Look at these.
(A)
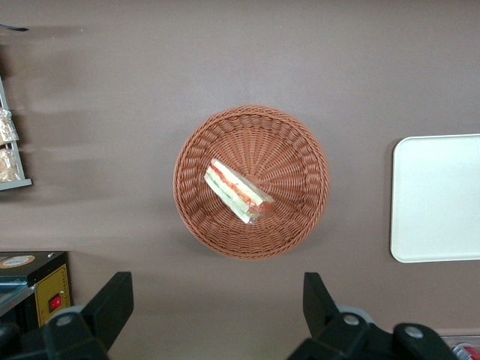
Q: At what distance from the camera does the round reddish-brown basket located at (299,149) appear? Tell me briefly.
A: I'd estimate 56.9 cm.
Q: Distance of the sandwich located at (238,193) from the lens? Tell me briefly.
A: It's about 50.1 cm away.
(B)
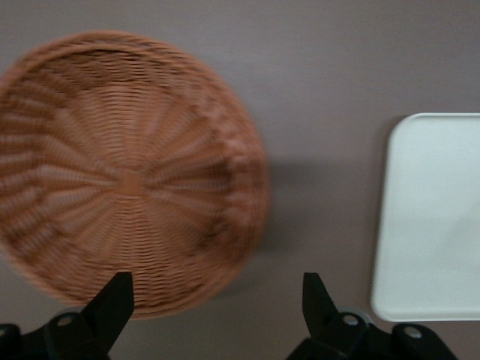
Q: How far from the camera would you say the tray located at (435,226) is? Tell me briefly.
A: 35.5 cm, roughly.
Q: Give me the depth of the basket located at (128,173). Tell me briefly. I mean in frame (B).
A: Depth: 32.4 cm.
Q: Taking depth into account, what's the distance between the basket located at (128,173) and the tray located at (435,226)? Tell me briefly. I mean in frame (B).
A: I get 37.1 cm.
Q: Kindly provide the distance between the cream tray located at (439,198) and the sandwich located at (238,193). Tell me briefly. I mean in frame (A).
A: They're about 42.4 cm apart.
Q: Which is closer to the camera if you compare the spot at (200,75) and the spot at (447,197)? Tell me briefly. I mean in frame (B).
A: The spot at (200,75) is closer.
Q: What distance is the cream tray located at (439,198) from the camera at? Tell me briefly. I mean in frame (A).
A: I'd say 59.7 cm.
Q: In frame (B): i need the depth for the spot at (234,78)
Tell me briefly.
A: The depth is 31.5 cm.
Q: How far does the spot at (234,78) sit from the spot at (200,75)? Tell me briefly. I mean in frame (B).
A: It's about 5.8 cm.
